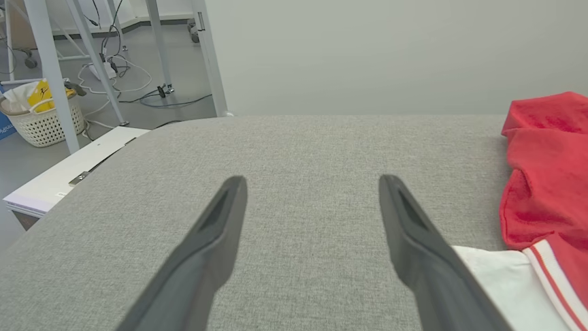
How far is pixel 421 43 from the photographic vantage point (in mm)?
588

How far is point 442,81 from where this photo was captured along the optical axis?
24.39 inches

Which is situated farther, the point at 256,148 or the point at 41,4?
the point at 41,4

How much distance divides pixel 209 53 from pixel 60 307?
0.567 meters

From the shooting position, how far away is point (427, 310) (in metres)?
0.070

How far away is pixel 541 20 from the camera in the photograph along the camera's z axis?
0.527m

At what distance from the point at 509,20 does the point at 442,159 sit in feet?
1.263

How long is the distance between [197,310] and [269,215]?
0.693 feet

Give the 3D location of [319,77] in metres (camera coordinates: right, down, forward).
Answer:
(0.052, -0.178, 0.669)

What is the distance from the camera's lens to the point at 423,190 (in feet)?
0.933

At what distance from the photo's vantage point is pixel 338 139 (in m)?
0.376

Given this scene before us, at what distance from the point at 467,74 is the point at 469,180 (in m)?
0.397

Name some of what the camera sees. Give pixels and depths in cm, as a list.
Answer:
- basket (42,124): 122.3 cm

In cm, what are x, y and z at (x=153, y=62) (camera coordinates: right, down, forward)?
(-87.5, -64.0, 206.0)

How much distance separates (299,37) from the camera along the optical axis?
0.628 meters

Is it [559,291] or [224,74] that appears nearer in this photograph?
[559,291]

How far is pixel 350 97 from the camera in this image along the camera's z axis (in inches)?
26.70

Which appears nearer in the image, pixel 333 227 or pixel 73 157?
pixel 333 227
